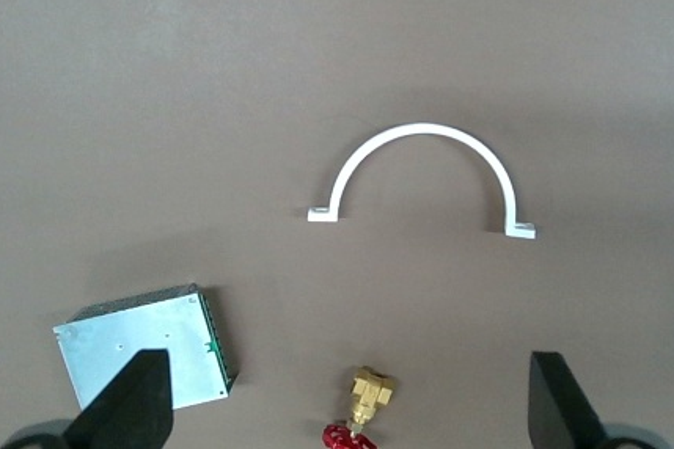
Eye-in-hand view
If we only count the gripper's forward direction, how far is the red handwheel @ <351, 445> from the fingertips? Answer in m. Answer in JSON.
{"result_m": 0.359}

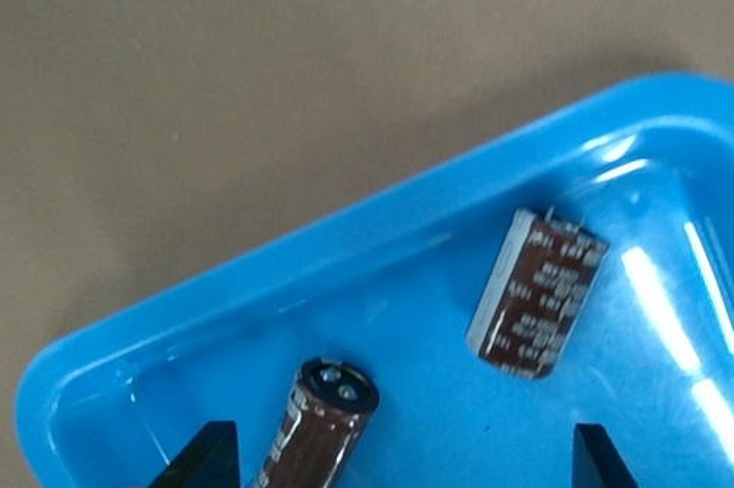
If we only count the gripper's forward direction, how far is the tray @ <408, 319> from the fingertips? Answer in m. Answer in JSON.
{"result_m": 0.036}

